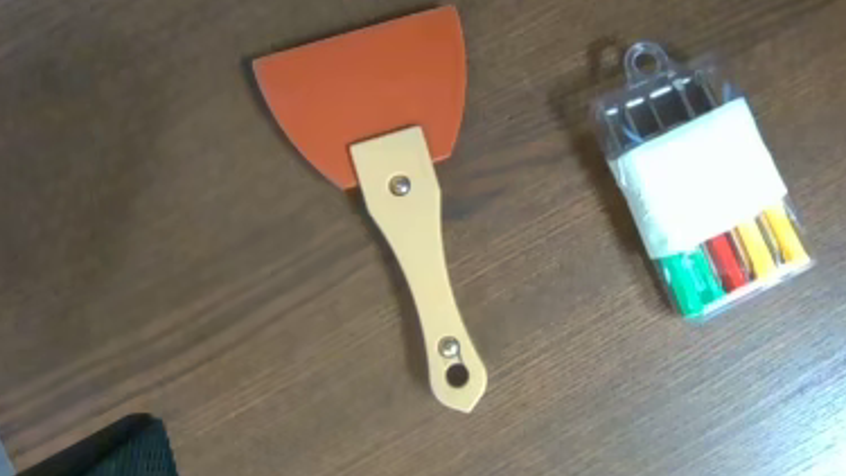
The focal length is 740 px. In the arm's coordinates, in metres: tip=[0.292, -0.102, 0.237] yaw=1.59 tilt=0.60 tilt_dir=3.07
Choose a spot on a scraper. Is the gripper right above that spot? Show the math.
Scraper: at (366, 86)
Where the gripper would land: (484, 350)
Error right in the picture: about -0.057 m
Error up in the picture: about 0.121 m
Picture right, in the arm's axes = (cos(yaw), sin(yaw)) = (cos(1.59), sin(1.59)) = (-0.019, 1.000)
Picture up, in the arm's axes = (-sin(yaw), cos(yaw)) = (-1.000, -0.019)
Move = error right * picture right + error up * picture up = -0.057 * (-0.019, 1.000) + 0.121 * (-1.000, -0.019) = (-0.120, -0.059) m
Target = tip + move = (0.292, -0.102) + (-0.120, -0.059) = (0.172, -0.161) m
Distance to move = sqrt((-0.120)^2 + (-0.059)^2) = 0.134 m
Lined up (within 0.02 m)? 0.134 >= 0.02, so no
